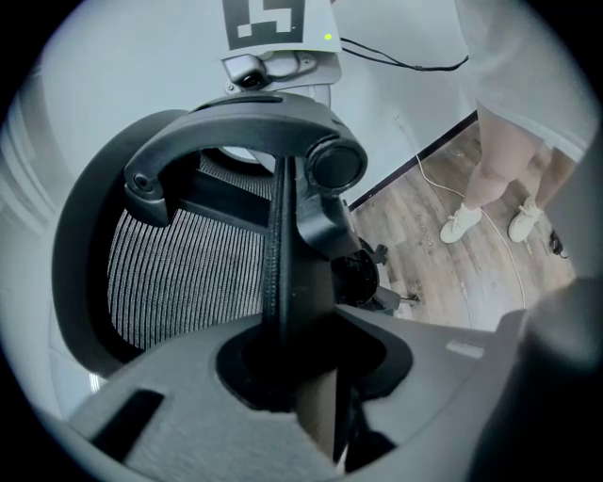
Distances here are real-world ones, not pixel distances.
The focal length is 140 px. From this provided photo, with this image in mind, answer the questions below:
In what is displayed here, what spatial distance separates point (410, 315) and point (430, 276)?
283 millimetres

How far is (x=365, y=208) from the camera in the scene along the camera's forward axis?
122.1 cm

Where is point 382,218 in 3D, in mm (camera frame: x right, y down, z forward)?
(628, -167, 1052)

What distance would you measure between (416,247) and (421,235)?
3.20 inches

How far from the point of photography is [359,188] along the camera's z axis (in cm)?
112.5

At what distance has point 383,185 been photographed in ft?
3.486

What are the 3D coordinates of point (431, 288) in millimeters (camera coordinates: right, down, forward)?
(765, 297, 669)

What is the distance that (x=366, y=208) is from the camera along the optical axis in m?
1.201

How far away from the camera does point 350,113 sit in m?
0.617

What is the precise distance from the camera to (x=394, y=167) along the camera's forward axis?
0.901 meters

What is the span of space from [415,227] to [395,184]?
40.4 cm

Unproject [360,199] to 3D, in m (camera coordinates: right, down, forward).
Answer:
(0.507, -0.370, 1.220)

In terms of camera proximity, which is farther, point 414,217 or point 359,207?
point 359,207

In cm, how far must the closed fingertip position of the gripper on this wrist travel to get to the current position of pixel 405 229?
105.7

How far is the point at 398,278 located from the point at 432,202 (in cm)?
56.3

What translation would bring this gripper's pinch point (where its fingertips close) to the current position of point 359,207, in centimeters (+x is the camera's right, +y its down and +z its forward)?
(50.8, -35.6, 116.5)

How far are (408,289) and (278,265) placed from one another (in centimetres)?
104.3

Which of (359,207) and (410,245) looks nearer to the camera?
(410,245)

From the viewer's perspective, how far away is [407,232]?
868 millimetres

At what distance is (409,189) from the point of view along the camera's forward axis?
2.916 feet

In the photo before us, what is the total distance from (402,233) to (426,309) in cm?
52.6

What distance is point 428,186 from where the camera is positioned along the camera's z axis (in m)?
0.766
